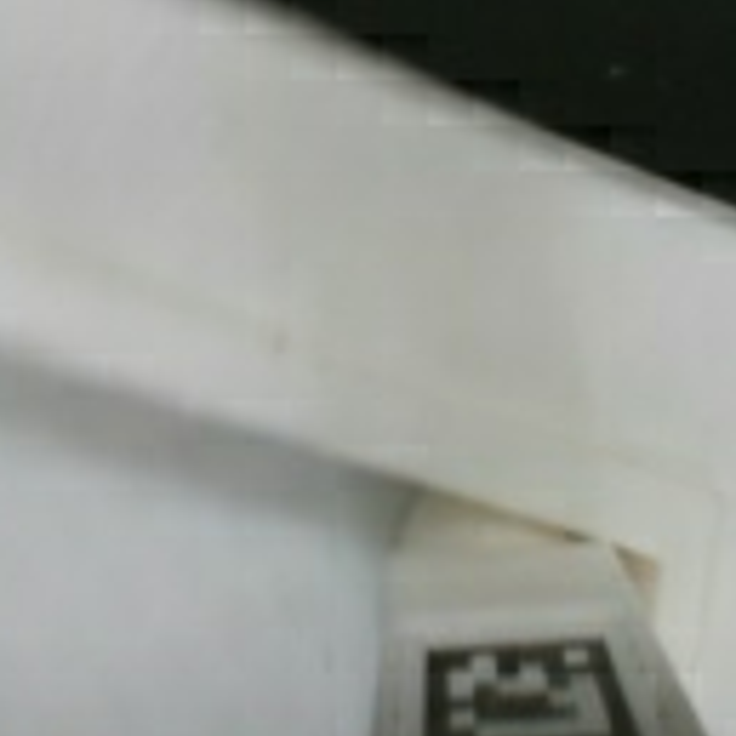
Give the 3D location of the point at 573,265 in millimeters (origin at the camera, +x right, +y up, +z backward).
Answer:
(27, 8, -117)

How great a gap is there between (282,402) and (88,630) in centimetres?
5.2

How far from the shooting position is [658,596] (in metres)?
0.123

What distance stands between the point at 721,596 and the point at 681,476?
1.2 cm

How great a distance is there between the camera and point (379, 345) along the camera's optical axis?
0.119 m

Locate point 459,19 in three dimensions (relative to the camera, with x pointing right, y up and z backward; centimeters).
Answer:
(1.4, 3.1, -14.1)

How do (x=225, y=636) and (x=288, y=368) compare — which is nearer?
(x=288, y=368)

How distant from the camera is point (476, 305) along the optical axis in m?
0.118

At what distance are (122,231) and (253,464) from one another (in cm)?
3.7

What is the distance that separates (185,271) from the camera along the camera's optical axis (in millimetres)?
119

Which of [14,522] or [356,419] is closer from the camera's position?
[356,419]

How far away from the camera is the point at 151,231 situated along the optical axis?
118mm

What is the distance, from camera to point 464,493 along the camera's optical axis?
0.401ft

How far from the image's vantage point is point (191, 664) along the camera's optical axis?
154mm

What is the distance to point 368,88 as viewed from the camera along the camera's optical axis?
11.5cm

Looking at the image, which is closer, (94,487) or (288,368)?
(288,368)

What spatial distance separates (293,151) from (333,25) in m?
0.030

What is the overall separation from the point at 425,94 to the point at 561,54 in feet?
0.121

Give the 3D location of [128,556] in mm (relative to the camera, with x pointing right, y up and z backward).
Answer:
(-38, -17, -151)

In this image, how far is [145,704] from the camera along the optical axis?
155 mm

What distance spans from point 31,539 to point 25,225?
1.69 inches
